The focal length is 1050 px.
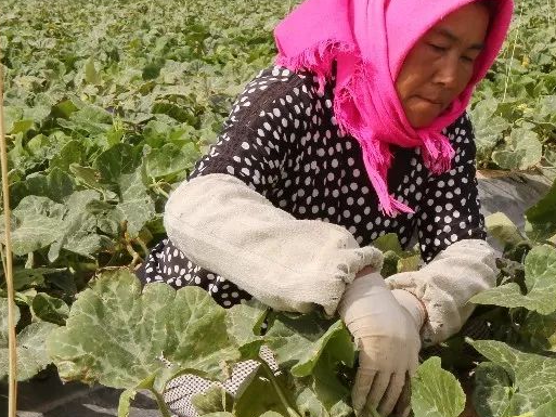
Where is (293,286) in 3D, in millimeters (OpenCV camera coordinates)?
(27, 131, 1778)

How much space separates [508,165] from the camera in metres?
3.82

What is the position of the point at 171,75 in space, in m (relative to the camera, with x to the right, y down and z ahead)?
(-0.53, -0.68, 5.47)

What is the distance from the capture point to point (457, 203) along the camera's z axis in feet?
7.68

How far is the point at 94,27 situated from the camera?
10099 millimetres

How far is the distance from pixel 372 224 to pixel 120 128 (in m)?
1.87

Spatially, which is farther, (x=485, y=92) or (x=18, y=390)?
(x=485, y=92)

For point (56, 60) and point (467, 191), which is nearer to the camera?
point (467, 191)

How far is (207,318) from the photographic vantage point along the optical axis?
5.04 feet

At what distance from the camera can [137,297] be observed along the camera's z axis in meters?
1.57

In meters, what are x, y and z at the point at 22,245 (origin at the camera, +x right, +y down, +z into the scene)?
(-0.56, 0.08, 2.44)

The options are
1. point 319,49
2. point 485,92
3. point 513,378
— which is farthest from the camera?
point 485,92

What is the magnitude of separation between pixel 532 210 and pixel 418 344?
0.77 metres

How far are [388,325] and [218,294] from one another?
1.91 ft

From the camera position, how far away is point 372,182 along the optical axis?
2275 millimetres

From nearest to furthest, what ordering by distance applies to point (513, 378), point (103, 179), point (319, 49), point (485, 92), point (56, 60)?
point (513, 378)
point (319, 49)
point (103, 179)
point (485, 92)
point (56, 60)

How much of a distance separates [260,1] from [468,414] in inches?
633

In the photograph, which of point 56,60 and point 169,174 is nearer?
point 169,174

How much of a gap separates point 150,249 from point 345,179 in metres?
0.74

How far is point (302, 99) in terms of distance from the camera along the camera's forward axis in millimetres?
2139

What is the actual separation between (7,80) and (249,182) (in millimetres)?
4035

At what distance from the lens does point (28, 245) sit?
2443mm

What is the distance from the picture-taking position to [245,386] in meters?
1.65
